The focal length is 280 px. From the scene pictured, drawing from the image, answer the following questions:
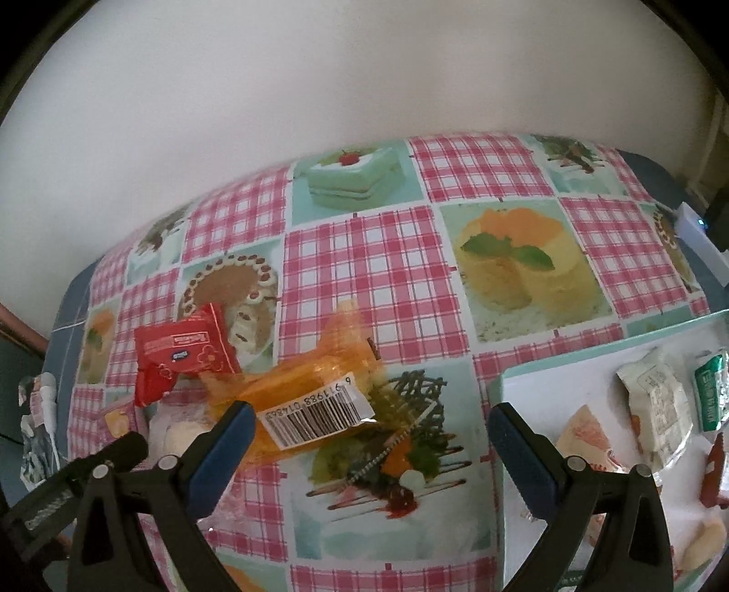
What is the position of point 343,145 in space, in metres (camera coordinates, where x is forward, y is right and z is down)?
(0.274, -0.029, -0.199)

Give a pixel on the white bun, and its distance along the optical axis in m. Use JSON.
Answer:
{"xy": [180, 437], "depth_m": 0.145}

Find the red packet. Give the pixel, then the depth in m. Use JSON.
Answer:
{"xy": [182, 358], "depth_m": 0.158}

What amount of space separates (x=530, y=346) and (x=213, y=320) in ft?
0.754

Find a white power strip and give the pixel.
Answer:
[697, 232]

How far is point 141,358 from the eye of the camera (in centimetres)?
15.0

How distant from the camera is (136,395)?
0.142m

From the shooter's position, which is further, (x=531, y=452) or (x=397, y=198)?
(x=397, y=198)

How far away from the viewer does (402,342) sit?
0.571ft

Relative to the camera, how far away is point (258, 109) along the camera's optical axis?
0.735 feet

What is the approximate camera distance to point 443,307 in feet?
0.588

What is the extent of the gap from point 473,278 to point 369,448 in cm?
13.0

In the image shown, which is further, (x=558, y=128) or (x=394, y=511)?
(x=558, y=128)

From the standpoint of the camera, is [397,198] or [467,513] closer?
[467,513]

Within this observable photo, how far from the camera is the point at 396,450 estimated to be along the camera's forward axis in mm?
147

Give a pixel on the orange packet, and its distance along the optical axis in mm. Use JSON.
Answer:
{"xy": [310, 391], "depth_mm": 124}

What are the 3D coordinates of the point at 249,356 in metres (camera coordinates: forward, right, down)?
(0.190, -0.086, 0.026)

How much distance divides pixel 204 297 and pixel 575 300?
30.3 centimetres

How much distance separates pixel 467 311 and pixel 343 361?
3.57 inches

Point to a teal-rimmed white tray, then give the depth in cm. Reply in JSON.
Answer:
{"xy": [515, 378], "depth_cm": 13.6}

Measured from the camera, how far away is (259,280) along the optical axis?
0.217m

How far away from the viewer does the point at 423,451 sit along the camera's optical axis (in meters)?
0.144
